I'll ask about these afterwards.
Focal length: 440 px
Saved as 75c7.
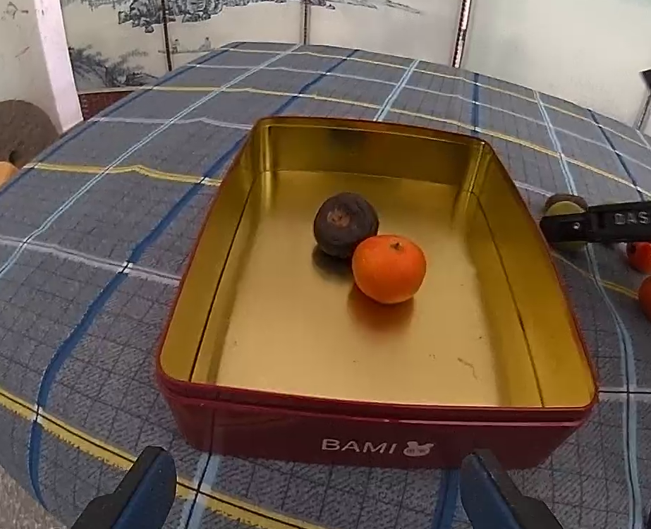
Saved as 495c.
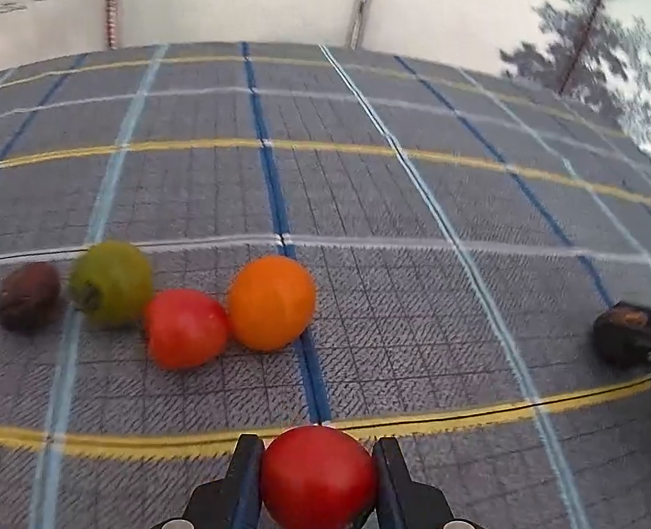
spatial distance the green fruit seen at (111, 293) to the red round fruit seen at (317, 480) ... 4 inches
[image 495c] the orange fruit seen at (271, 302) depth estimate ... 6 inches
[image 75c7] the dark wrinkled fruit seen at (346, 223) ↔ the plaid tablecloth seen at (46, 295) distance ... 8 inches
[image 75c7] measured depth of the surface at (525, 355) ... 8 inches
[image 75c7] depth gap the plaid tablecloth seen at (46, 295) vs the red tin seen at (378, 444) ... 3 inches
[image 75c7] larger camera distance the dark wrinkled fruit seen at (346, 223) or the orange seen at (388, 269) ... the dark wrinkled fruit
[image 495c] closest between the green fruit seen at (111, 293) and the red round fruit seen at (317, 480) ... the red round fruit
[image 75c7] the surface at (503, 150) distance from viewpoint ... 16 inches
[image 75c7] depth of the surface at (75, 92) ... 58 inches
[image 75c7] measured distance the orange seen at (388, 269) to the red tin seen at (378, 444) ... 4 inches
